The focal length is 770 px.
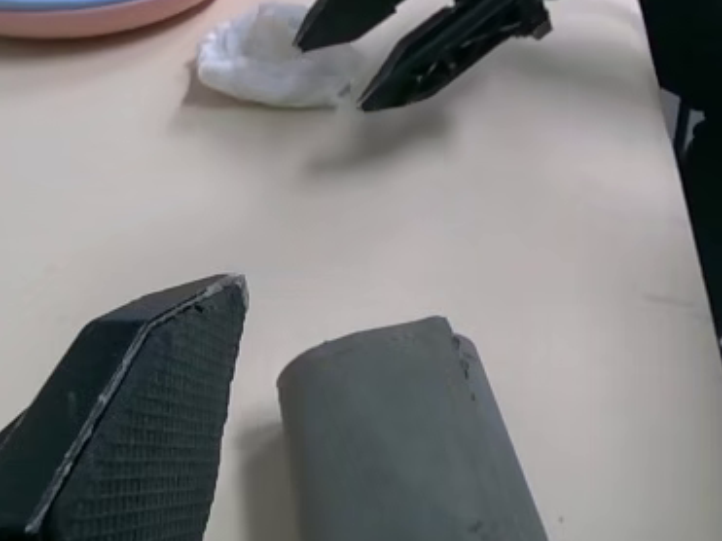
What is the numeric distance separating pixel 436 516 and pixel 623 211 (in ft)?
0.597

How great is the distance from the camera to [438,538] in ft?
0.625

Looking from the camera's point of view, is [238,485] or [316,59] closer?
[238,485]

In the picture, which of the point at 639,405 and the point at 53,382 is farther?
the point at 639,405

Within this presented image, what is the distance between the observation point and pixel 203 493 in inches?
3.49

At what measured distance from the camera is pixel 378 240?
30.9cm

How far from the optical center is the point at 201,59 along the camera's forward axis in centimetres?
37.4

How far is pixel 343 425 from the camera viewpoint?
21.4 cm

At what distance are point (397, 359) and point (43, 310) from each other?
0.444 ft

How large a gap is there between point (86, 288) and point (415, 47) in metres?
0.153

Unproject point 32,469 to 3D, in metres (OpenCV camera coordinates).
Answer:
(-0.026, 0.016, 0.065)

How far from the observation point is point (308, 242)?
309 millimetres

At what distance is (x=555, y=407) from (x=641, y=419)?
2.9 centimetres

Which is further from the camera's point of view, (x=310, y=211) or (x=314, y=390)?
(x=310, y=211)

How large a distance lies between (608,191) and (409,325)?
0.144 meters

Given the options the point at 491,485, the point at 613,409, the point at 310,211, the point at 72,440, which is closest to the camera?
the point at 72,440

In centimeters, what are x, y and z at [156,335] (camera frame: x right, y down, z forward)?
(-2.0, 0.6, 8.0)

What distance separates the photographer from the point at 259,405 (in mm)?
255

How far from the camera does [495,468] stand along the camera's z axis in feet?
0.675

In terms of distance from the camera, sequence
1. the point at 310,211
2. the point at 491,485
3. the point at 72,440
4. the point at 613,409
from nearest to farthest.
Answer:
1. the point at 72,440
2. the point at 491,485
3. the point at 613,409
4. the point at 310,211

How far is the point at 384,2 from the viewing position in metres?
0.351

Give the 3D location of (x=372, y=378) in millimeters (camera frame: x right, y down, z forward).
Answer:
(4, 31, 222)

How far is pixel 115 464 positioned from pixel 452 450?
149mm
